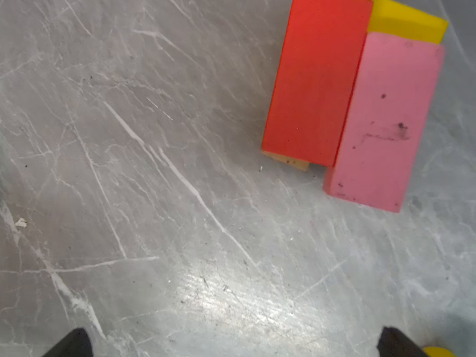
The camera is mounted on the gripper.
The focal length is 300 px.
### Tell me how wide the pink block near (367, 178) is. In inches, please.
The true width of the pink block near (367, 178) is 1.1 in.

